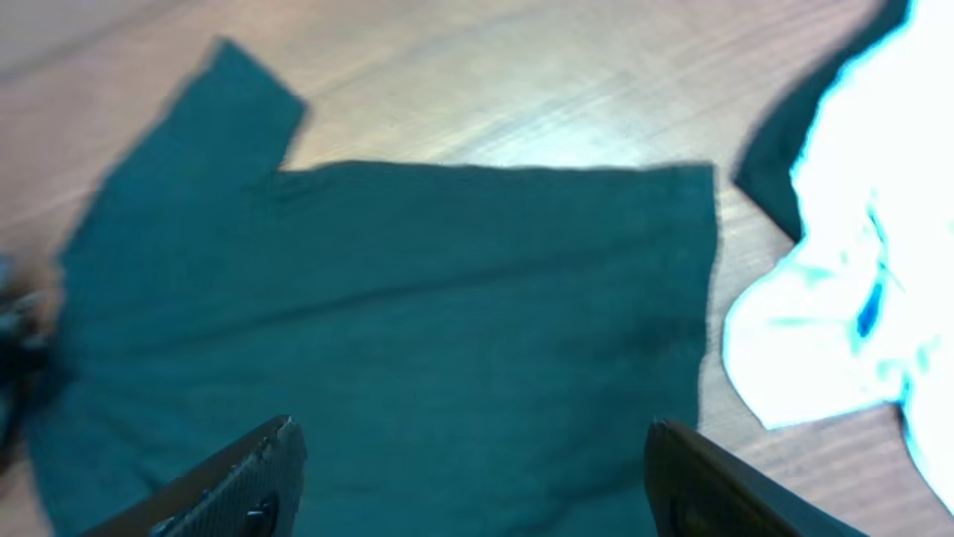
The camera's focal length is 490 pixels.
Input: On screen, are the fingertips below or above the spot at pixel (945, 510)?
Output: above
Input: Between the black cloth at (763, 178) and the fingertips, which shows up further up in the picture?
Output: the black cloth at (763, 178)
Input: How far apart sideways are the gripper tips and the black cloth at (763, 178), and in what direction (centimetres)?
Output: right 20.4
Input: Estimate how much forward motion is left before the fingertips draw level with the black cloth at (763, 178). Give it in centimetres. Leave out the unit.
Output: 26.5
